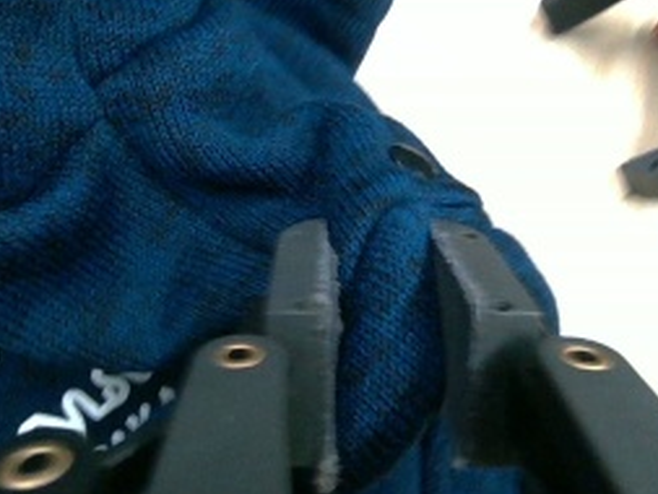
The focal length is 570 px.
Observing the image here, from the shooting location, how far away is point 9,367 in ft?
0.382

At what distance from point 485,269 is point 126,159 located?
2.83 inches

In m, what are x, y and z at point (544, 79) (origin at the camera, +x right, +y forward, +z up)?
(0.096, 0.248, 0.075)

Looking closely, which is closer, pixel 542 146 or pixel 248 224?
pixel 248 224

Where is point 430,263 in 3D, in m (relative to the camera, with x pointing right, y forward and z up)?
(0.018, 0.098, -0.003)

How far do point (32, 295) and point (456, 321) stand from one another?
70 millimetres

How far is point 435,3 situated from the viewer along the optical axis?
26.4 centimetres

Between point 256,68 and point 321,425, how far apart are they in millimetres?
92

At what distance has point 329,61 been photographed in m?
0.170

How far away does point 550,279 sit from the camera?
0.641ft

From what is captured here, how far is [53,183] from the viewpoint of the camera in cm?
9.7

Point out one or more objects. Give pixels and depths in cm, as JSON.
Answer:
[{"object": "blue knit garment", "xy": [102, 141], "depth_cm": 10.7}]

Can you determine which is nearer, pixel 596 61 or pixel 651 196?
pixel 651 196

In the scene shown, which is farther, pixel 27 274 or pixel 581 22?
pixel 581 22

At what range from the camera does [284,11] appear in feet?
0.535

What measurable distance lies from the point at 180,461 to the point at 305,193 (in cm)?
7.8

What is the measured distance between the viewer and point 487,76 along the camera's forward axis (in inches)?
9.59

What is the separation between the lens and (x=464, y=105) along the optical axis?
23.3cm
